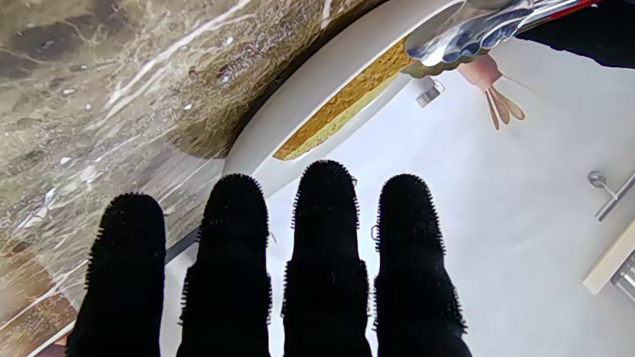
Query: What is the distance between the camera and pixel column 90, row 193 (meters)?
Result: 0.247 m
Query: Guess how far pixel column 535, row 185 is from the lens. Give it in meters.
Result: 0.736 m
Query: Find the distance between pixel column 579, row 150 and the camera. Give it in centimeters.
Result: 75.1 cm
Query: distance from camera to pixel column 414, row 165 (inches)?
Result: 29.3 in
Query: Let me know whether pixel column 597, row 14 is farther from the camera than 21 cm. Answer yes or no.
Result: yes
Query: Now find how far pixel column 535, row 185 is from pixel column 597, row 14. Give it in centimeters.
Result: 44.0 cm
